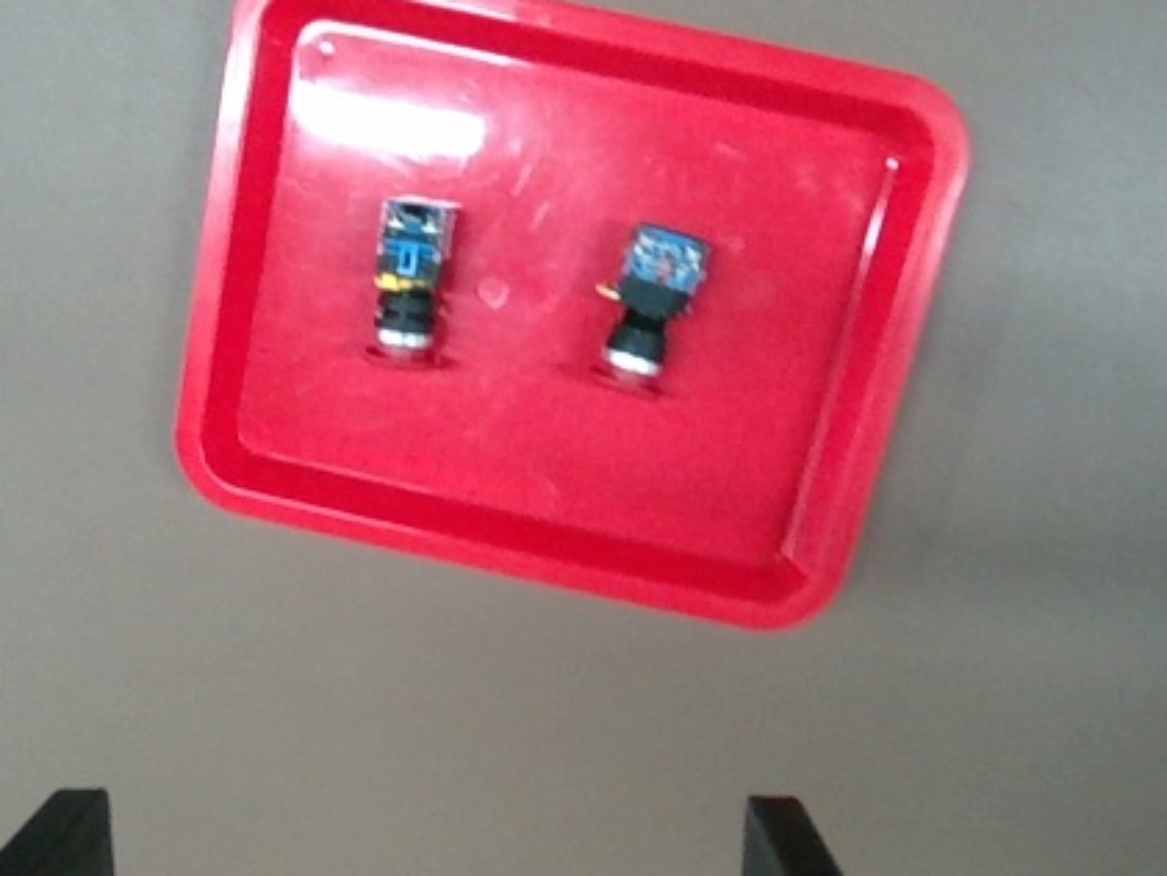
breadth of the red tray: 333 mm.
